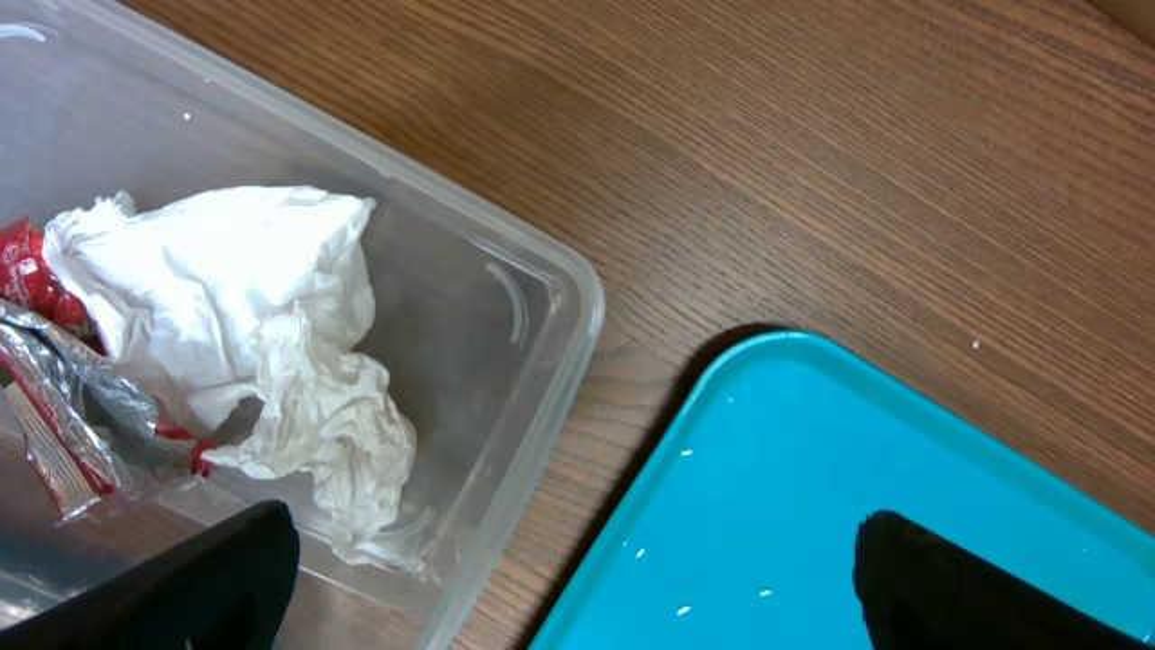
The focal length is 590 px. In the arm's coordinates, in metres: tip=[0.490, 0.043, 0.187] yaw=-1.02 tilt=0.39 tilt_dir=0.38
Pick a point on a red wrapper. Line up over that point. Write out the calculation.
Red wrapper: at (27, 271)
Going straight down, the gripper lands at: (556, 411)
Offset right in the picture ≈ -0.208 m
Offset up in the picture ≈ 0.043 m
Picture right, in the arm's axes = (cos(yaw), sin(yaw)) = (cos(-1.02), sin(-1.02)) = (0.523, -0.852)
Picture up, in the arm's axes = (-sin(yaw), cos(yaw)) = (0.852, 0.523)
Move = offset right × picture right + offset up × picture up = -0.208 × (0.523, -0.852) + 0.043 × (0.852, 0.523) = (-0.072, 0.200) m
Goal = tip + move = (0.490, 0.043) + (-0.072, 0.200) = (0.418, 0.243) m
Distance to move = √((-0.072)² + 0.200²) = 0.213 m
Lined up already (within 0.02 m)? 0.213 ≥ 0.02, so no
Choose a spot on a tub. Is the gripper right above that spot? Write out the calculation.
Tub: at (544, 343)
Going straight down, the gripper lands at: (556, 411)
Offset right in the picture ≈ -0.003 m
Offset up in the picture ≈ 0.012 m
Picture right, in the arm's axes = (cos(yaw), sin(yaw)) = (cos(-1.02), sin(-1.02)) = (0.523, -0.852)
Picture up, in the arm's axes = (-sin(yaw), cos(yaw)) = (0.852, 0.523)
Move = offset right × picture right + offset up × picture up = -0.003 × (0.523, -0.852) + 0.012 × (0.852, 0.523) = (0.009, 0.009) m
Goal = tip + move = (0.490, 0.043) + (0.009, 0.009) = (0.499, 0.052) m
Distance to move = √(0.009² + 0.009²) = 0.013 m
Lined up (within 0.02 m)? 0.013 < 0.02, so yes
